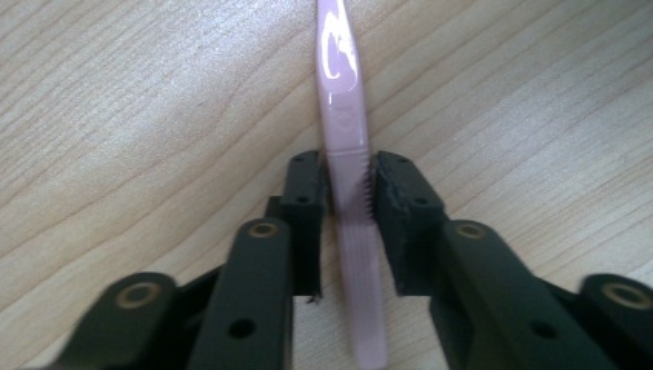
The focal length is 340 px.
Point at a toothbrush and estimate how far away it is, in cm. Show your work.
Pixel: (339, 65)
Opposite edges: (332, 186), (369, 182)
Apparent span = sqrt((369 - 332)^2 + (186 - 182)^2) = 37 px
True span ≈ 1.0 cm
Distance = focal length * true span / apparent span = 340 * 1.0 / 37 = 9.2 cm
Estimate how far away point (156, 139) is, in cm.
10.0
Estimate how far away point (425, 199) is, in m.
0.076
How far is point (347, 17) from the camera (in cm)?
8.8
